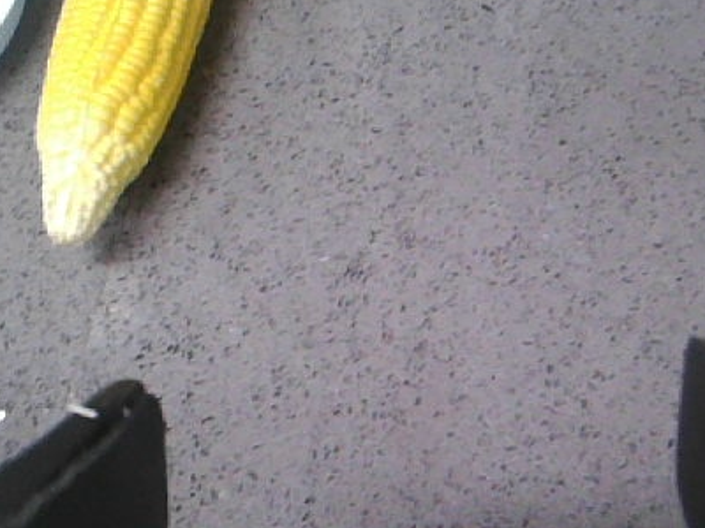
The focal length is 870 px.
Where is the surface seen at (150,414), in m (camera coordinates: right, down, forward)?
(-0.025, 0.019, 0.113)

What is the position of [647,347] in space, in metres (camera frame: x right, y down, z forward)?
(0.094, 0.027, 0.275)

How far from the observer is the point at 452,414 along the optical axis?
270 millimetres

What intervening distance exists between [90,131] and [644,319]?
0.190 m

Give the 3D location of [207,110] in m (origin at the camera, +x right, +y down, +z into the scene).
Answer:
(-0.056, -0.060, 0.336)

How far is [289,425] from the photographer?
0.897 feet

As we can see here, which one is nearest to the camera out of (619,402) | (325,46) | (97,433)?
(97,433)

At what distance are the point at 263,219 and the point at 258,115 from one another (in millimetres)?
47

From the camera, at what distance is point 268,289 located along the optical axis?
296 millimetres

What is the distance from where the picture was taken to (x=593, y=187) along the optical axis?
1.000ft

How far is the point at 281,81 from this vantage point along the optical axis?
339 millimetres

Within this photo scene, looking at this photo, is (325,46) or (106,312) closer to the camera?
(106,312)

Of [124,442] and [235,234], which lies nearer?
[124,442]

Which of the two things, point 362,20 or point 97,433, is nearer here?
point 97,433

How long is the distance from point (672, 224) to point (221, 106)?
17.3 centimetres

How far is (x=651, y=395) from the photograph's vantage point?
0.268 m

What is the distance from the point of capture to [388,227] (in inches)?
11.94

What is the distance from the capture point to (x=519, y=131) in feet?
1.047

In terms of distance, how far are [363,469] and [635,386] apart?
0.087 metres

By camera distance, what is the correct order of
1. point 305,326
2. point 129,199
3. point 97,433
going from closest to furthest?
point 97,433 < point 305,326 < point 129,199

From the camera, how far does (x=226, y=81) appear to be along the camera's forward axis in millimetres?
342

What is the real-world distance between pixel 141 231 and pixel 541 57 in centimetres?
16.6

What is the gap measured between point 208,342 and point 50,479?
7.84 inches
